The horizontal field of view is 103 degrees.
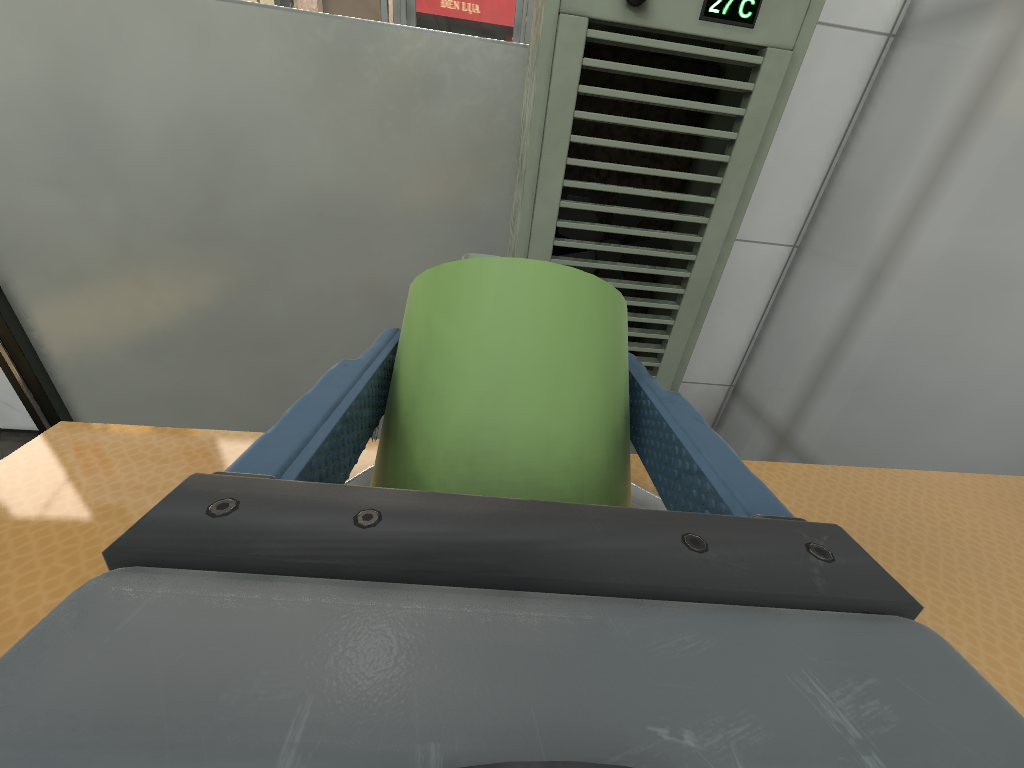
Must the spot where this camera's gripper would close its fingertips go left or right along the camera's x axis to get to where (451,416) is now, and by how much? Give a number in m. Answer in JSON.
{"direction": "left", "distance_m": 0.019}

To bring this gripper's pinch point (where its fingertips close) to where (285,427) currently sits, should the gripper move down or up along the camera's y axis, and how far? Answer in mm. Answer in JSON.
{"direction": "down", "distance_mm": 23}

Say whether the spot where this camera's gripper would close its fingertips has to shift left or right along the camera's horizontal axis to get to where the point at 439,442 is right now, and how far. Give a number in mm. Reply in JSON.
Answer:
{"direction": "left", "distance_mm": 22}

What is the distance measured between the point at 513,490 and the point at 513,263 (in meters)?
0.077

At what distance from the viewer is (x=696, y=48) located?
0.549 meters

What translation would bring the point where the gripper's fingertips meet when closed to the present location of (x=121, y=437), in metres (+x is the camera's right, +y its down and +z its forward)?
(-0.288, 0.051, 0.091)

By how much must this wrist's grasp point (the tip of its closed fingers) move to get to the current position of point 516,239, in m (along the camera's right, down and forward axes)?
(0.009, -0.239, 0.491)

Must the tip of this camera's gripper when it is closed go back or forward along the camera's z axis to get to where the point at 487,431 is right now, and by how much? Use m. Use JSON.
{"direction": "back", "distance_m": 0.080}

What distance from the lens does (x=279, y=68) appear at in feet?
2.576

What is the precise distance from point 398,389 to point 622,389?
0.277 feet

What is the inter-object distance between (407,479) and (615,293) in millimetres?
103

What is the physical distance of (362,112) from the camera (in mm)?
827

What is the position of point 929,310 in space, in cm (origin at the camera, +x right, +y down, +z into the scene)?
(71.5, -12.6, 69.2)

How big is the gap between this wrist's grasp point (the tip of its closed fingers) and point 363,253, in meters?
0.894

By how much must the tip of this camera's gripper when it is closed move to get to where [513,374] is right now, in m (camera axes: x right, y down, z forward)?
(0.001, 0.008, -0.076)

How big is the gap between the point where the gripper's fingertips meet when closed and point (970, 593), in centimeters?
33.9

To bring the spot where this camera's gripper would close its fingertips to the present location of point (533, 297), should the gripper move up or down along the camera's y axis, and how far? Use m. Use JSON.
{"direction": "up", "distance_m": 0.019}

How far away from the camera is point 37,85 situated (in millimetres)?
781

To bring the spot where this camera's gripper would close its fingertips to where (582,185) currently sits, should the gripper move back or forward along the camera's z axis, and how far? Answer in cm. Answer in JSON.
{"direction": "forward", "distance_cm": 42.2}

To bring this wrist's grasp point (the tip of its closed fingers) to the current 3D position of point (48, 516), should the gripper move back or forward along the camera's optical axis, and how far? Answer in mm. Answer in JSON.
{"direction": "forward", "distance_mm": 30}
